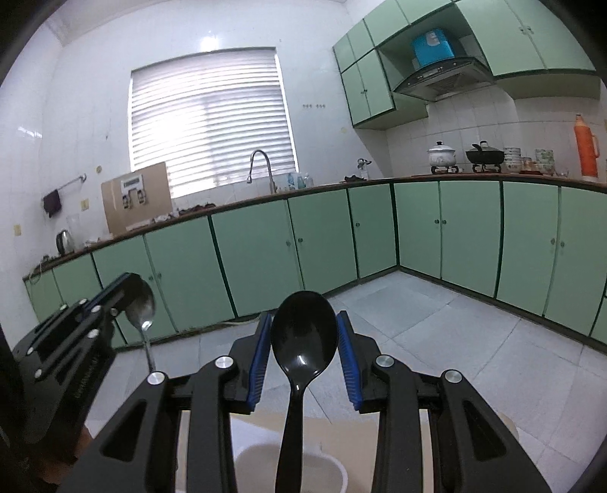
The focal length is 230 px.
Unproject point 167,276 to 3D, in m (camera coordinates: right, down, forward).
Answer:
(-0.834, 0.113, 1.254)

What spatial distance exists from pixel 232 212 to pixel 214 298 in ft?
1.80

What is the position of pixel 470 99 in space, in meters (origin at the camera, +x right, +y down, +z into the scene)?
(1.316, -1.256, 1.150)

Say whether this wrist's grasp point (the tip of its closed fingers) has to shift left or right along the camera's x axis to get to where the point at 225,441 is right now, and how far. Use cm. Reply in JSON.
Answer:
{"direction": "left", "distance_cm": 2.1}

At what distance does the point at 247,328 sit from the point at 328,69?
2536 mm

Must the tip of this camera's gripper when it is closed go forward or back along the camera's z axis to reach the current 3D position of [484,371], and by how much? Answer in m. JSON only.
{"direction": "forward", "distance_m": 0.550}

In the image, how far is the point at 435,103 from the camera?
1.48 m

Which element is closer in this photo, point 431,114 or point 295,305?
point 295,305

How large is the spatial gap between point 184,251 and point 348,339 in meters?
1.38

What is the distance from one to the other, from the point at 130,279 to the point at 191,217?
4.189ft

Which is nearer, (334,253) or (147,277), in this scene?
(147,277)

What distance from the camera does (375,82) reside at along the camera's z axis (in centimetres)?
151.4

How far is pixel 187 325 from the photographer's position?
53.53 inches

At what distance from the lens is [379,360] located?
3.00 inches

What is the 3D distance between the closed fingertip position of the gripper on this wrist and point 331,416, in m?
0.83

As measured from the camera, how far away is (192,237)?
1.27 metres

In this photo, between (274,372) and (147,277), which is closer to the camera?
(274,372)

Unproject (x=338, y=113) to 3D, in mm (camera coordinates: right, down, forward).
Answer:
(345, -1435, 1985)

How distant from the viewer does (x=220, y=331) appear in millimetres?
1433

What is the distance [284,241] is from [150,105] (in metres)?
1.72

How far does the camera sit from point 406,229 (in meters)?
1.69

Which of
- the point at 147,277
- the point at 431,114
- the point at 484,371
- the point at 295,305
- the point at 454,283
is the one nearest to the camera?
the point at 295,305

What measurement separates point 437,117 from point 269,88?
1.54 metres

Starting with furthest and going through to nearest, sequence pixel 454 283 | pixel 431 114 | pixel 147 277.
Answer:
1. pixel 431 114
2. pixel 454 283
3. pixel 147 277

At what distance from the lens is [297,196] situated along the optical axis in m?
1.43

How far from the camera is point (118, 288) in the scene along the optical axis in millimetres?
111

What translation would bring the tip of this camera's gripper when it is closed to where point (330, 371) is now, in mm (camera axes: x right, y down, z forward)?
(122, 481, 839)
